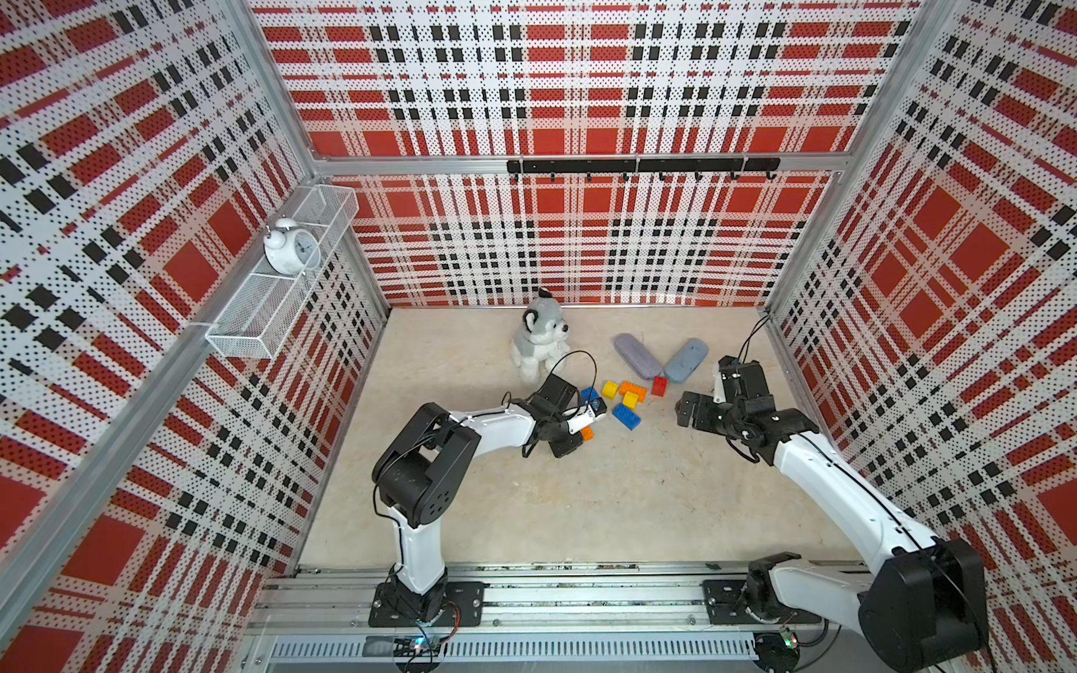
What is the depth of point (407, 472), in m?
0.51
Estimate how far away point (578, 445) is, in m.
0.85
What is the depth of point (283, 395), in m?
0.84
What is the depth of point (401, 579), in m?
0.63
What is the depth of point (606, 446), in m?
0.96
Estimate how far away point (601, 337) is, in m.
1.17
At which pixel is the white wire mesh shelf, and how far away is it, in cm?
(256, 322), 69.5 cm
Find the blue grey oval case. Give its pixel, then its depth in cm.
(693, 351), 109.0 cm
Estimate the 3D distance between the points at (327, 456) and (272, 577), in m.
0.27
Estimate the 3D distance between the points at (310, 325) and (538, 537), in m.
0.69
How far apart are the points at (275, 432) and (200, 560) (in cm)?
23.7
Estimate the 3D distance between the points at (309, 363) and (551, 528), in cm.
64.3
